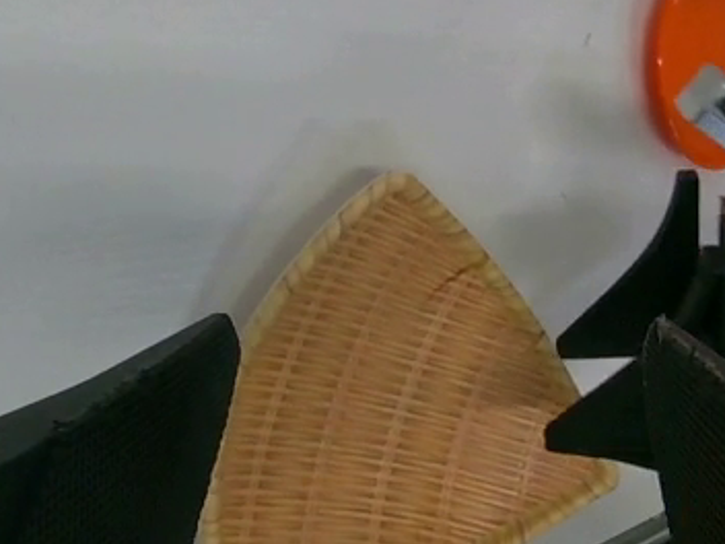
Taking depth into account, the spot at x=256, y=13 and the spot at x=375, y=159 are 0.090 m apart.
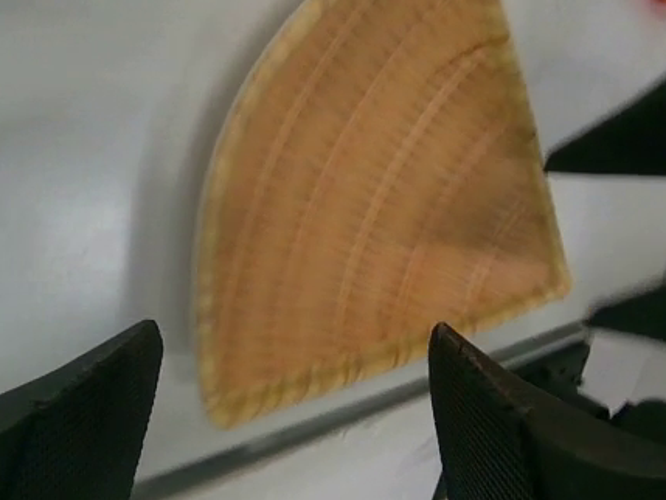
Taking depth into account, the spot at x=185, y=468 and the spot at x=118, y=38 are 0.203 m apart.
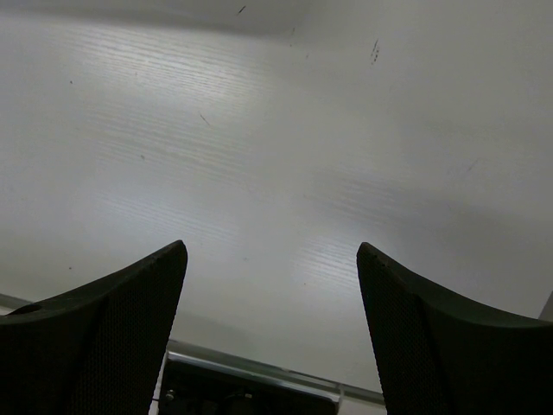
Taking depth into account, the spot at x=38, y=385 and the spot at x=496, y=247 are 0.356 m apart.
